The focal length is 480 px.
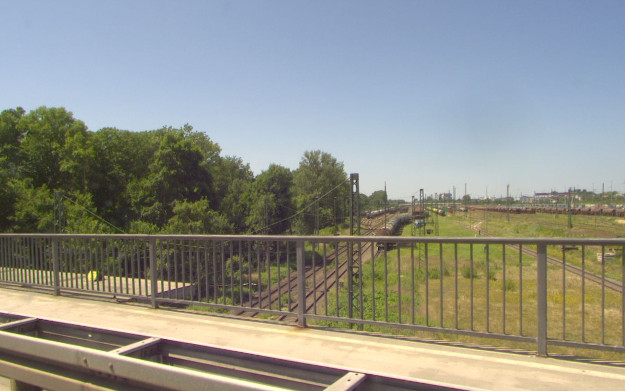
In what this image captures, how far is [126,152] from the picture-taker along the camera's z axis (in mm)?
72824

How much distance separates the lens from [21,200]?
1940 inches

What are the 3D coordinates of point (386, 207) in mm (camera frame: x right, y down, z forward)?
(7993, 1323, 54269)

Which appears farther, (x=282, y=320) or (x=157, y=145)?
(x=157, y=145)

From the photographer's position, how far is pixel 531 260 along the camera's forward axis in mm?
82394

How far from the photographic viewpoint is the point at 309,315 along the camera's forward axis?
133 feet

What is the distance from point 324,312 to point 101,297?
38.6 metres

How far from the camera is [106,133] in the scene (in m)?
71.8

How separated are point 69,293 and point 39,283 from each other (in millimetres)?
835

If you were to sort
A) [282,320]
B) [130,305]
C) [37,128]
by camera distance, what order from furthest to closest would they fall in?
[37,128] → [282,320] → [130,305]

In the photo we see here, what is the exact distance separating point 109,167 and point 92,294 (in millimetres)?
71747

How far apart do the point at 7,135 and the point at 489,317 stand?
60746mm

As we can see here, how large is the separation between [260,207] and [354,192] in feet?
178

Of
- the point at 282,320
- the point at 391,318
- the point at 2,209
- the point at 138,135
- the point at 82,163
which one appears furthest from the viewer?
the point at 138,135

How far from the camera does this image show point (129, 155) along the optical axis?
72956 mm

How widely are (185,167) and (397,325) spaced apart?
44183 mm

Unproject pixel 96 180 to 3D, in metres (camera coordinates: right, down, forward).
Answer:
(-35.09, -2.43, 75.98)

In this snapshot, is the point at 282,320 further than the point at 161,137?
No

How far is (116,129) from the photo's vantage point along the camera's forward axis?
73368 mm

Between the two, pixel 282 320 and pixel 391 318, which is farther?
pixel 282 320

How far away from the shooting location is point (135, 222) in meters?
61.7

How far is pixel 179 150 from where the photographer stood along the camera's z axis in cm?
6904

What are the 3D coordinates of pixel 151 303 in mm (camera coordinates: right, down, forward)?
(-2531, 1624, 7303)
